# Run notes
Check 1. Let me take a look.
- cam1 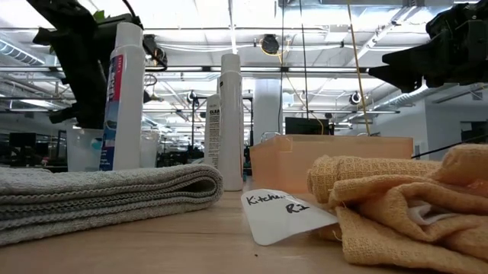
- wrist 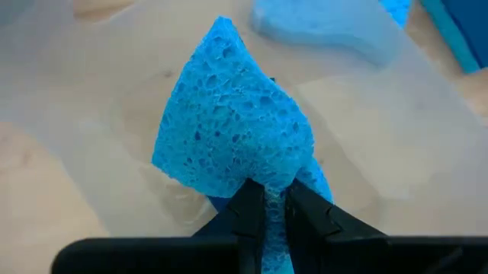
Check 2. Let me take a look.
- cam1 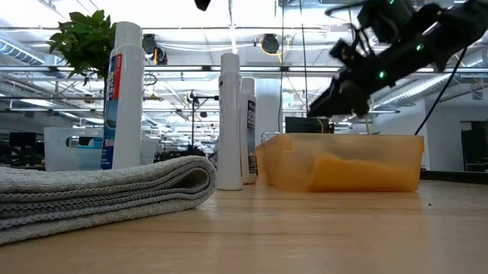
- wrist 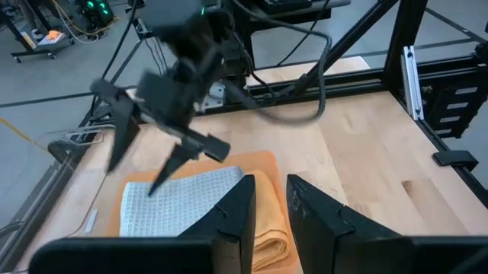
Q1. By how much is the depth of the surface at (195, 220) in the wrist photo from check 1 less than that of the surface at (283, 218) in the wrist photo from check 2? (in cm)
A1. 17.8 centimetres

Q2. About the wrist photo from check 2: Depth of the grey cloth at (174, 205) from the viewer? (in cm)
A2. about 34.0 centimetres

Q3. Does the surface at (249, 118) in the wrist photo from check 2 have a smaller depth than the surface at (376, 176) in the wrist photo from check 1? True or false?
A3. false

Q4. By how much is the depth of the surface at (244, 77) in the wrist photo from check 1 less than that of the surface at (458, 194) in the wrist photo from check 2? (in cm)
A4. 28.0 centimetres

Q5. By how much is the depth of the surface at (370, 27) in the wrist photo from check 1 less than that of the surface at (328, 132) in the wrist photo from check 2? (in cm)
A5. 30.9 centimetres

